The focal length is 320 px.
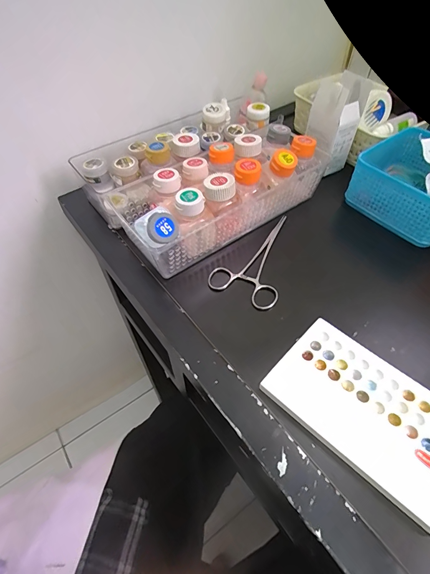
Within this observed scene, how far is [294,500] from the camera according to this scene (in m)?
0.234

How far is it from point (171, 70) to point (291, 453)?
0.563 m

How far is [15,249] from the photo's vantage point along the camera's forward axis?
49.7cm

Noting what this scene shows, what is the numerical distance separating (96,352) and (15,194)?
433 millimetres

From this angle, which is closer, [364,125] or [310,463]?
[310,463]

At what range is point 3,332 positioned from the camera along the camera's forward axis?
0.585m

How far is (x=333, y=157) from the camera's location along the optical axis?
1.489 feet

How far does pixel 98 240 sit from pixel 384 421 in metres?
0.389

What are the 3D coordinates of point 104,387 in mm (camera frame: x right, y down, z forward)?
(-306, 279, 892)

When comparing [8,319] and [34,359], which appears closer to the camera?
[8,319]

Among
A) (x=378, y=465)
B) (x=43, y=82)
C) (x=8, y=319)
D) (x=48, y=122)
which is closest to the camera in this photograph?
(x=378, y=465)

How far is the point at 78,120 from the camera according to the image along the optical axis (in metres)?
0.392

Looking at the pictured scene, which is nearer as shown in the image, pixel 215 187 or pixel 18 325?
pixel 215 187

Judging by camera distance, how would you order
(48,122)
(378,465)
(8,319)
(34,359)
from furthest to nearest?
1. (34,359)
2. (8,319)
3. (48,122)
4. (378,465)

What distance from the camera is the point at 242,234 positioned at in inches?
15.67

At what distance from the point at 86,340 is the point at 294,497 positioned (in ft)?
1.908

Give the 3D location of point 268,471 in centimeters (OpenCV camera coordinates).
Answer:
(4.1, 14.0, 24.6)

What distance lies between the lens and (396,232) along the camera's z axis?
399 millimetres

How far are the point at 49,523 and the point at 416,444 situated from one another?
345 millimetres

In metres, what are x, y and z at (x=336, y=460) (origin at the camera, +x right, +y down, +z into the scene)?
(0.095, 0.136, 0.252)

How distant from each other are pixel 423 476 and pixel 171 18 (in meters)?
0.594

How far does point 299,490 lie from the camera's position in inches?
9.33

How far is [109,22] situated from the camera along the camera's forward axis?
338 millimetres
